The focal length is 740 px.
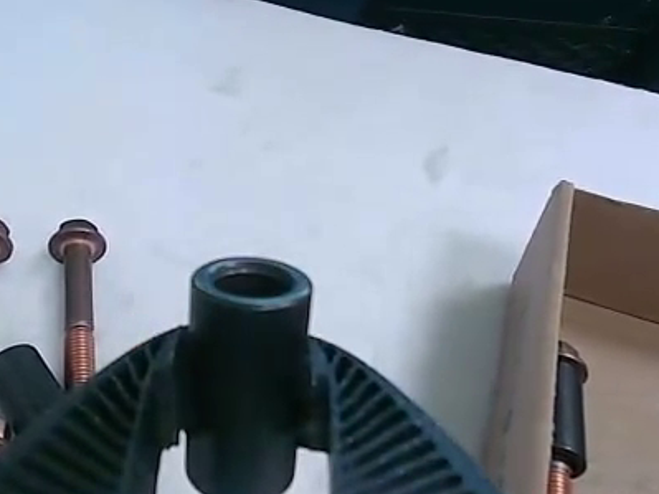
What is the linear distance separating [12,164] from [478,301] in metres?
0.196

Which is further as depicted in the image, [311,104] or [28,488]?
[311,104]

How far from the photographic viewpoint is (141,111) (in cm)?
34.1

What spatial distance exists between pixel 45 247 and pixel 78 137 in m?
0.068

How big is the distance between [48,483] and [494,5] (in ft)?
2.002

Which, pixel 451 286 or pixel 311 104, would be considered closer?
pixel 451 286

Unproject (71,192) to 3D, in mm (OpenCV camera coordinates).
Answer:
(-104, -22, 294)

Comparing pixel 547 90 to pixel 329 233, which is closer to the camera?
pixel 329 233

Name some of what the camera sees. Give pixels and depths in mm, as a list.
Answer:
- upright sleeve (250,405): 124 mm

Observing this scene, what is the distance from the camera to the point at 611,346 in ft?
0.928

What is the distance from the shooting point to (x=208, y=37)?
0.397 meters

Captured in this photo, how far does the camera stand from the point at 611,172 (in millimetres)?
365

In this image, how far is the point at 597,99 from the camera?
0.411 meters

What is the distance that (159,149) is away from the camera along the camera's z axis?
0.322 metres

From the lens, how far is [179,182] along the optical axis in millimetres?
309

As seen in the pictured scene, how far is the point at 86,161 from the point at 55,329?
0.299 feet

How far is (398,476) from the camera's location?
0.097 meters

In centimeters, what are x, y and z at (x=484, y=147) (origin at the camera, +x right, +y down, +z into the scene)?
(7.4, -4.7, 36.3)
